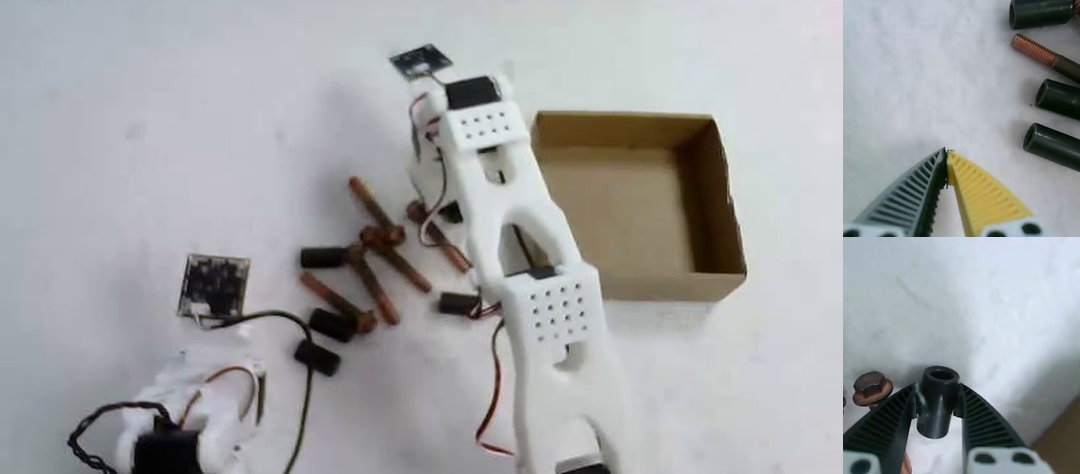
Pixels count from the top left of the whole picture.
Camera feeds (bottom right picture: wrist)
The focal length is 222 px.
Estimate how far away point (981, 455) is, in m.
0.08
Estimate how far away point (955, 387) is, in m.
0.10
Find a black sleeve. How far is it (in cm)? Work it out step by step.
Position in the image: (937, 407)
Edge pixels: (925, 436), (945, 367)
Apparent span = sqrt((945 - 925)^2 + (436 - 367)^2) = 72 px
Actual span ≈ 3.6 cm
Distance = focal length * actual span / apparent span = 222 * 3.6 / 72 = 11.1 cm
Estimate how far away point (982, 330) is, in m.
0.10
